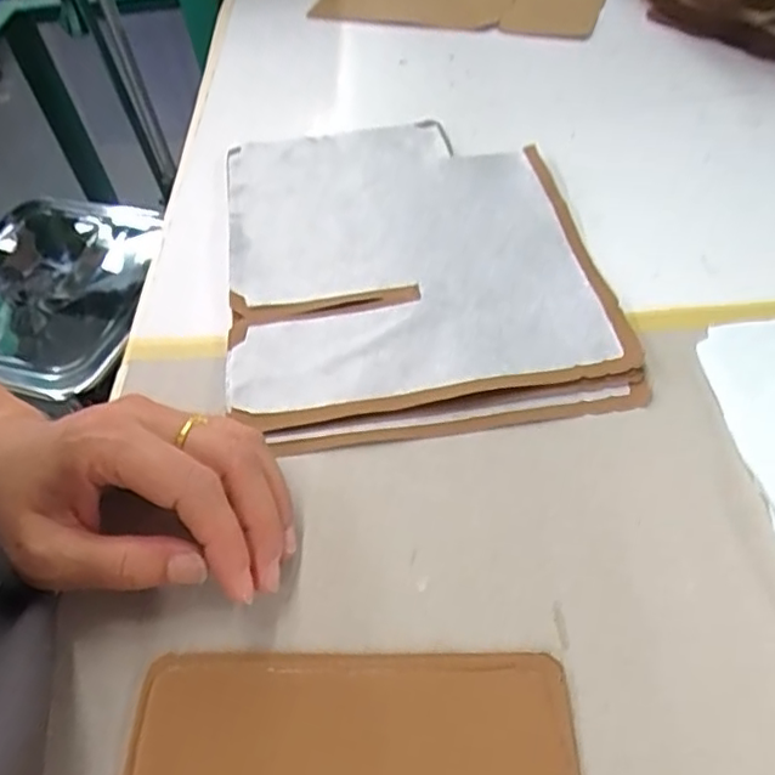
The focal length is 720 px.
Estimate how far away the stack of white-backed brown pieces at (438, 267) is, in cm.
39.4
